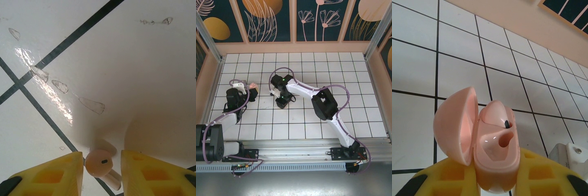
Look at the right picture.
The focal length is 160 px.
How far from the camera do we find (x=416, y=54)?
0.264 m

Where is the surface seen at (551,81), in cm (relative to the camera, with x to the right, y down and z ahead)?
(17.9, -4.9, 46.8)

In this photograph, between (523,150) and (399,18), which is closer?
(523,150)

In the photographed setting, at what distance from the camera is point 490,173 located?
2.48 inches

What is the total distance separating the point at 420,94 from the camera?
0.228 m

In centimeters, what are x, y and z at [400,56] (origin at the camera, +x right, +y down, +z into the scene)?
(-13.7, -6.4, 24.7)

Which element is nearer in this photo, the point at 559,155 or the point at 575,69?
the point at 559,155

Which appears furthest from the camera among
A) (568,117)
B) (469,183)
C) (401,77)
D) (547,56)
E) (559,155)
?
(547,56)

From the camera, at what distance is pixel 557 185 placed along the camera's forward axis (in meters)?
0.057

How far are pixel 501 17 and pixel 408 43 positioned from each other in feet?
0.977

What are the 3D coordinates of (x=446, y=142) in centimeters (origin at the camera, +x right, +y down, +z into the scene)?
(-1.8, 1.8, 6.6)

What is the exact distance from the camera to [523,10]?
0.465 m

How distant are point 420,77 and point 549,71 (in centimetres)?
39.2

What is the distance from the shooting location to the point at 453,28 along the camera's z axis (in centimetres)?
35.9

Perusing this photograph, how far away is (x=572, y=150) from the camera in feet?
0.547

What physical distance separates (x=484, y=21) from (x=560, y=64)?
0.312m

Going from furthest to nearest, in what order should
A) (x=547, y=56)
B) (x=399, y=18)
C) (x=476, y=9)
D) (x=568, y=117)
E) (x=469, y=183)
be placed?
(x=547, y=56) > (x=476, y=9) > (x=568, y=117) > (x=399, y=18) > (x=469, y=183)

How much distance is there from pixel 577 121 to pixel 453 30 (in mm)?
378

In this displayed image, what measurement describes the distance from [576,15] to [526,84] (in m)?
0.317

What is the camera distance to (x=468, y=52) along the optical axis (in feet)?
1.117

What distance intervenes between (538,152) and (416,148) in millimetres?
200

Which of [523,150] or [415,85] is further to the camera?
[415,85]

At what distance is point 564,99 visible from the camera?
1.467 feet
